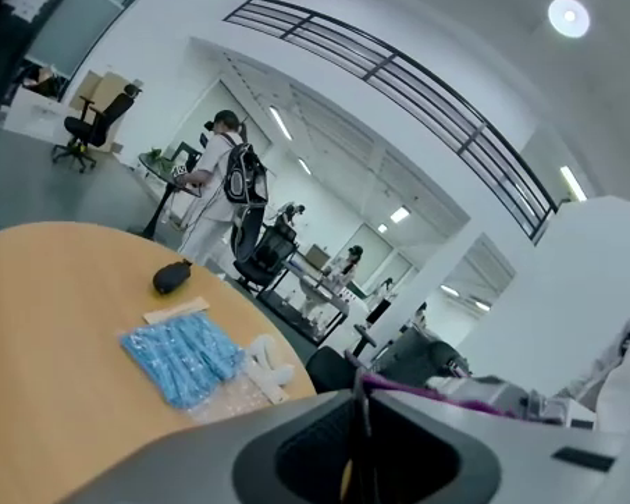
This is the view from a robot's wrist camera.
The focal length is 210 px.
Is the surface at (397, 309) less than 4 m away from where the picture was taken?
Yep
The surface at (276, 263) — depth?
2.9 m, roughly.
What's the z-distance of the surface at (398, 322) from the camera?
Maybe 2.2 m.
the depth at the surface at (427, 142)?
Roughly 2.1 m.
In three-dimensional space, how far apart are the surface at (458, 138) and the surface at (427, 142)?
The distance is about 0.5 m.
Give me the direct distance from the surface at (276, 263) to the surface at (437, 142).
roughly 2.5 m
What is the distance between the camera and the surface at (437, 142)?
I'd estimate 2.1 m.
Range to the surface at (497, 141)?
Estimated at 2.0 m.
